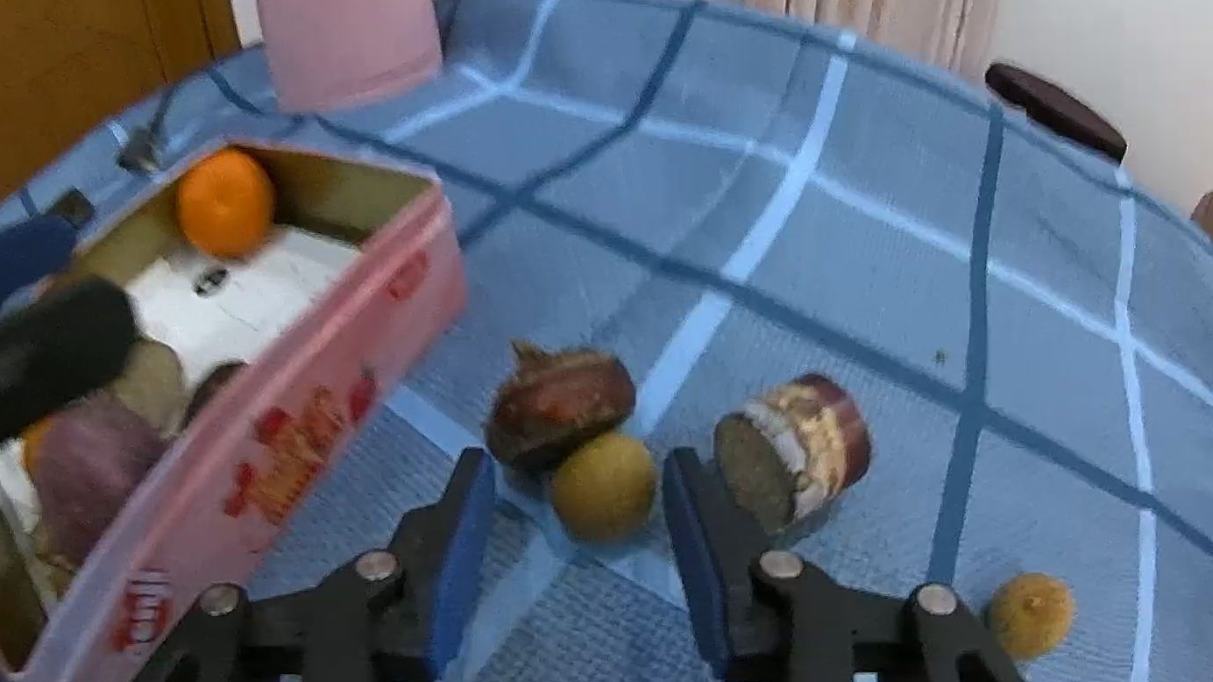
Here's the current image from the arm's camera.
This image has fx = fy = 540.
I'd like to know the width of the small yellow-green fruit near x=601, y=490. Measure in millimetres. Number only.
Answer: 26
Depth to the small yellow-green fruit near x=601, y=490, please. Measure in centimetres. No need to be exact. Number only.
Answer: 12
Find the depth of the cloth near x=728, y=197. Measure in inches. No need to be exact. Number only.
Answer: 9
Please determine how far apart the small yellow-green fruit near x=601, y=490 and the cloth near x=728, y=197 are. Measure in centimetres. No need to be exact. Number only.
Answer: 16
